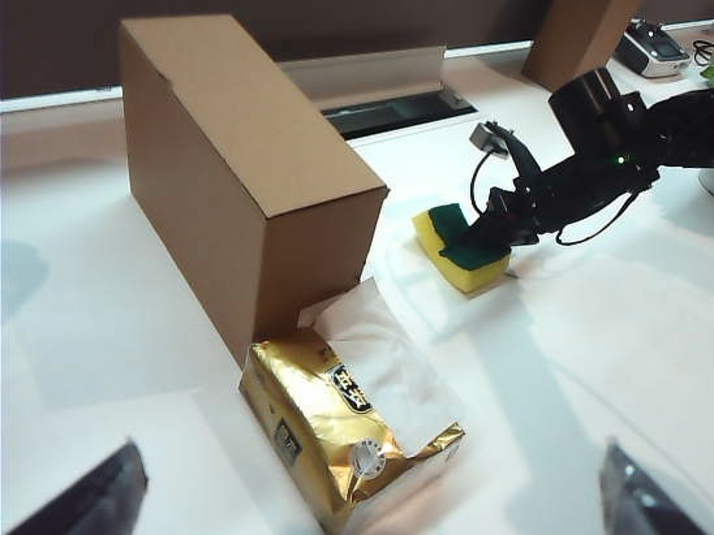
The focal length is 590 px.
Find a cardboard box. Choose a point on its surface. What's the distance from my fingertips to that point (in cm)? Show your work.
Where the fingertips would meet: at (370, 466), depth ≈ 9.5 cm
Cardboard box: at (249, 176), depth ≈ 36.5 cm
Ahead = object depth - fingertip depth = 36.5 - 9.5 = 27.0 cm
Right of the fingertips ≈ -10.1 cm
Down from the fingertips ≈ -7.1 cm
Distance = √(ahead² + right² + down²) = √(27.0² + (-10.1)² + (-7.1)²) = 29.7 cm
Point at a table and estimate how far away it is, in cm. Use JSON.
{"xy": [678, 346], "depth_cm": 64.0}
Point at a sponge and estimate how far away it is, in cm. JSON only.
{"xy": [456, 251], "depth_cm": 60.0}
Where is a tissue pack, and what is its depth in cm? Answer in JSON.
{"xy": [345, 430], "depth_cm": 38.3}
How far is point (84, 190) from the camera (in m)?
0.549
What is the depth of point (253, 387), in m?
0.423
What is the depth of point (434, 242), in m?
0.608
